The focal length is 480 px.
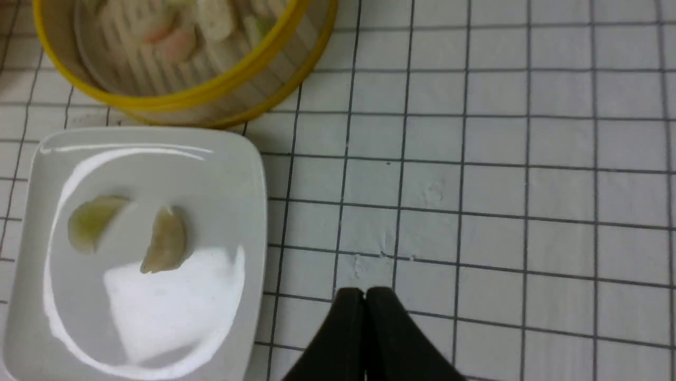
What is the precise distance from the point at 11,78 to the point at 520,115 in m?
0.486

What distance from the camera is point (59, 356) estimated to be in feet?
1.391

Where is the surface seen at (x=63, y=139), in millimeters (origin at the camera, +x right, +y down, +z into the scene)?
(-251, -51, 440)

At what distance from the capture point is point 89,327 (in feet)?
1.389

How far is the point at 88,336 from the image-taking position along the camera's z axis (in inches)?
16.63

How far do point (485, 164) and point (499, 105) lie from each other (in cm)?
5.1

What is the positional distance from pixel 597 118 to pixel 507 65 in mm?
81

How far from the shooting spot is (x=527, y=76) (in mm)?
394

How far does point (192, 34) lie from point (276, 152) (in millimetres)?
121

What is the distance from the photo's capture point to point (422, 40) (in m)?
0.419

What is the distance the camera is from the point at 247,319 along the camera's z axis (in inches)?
15.42

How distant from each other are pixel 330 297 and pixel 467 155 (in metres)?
0.161

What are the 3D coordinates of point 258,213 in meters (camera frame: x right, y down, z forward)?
(-0.067, 0.016, 0.403)

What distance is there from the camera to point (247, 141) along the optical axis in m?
0.404

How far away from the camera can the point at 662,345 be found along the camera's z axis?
33.9cm

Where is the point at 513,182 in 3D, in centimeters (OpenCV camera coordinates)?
(13.9, -1.0, 37.9)

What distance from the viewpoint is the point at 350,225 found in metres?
0.400

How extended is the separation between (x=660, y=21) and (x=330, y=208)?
30.5 cm
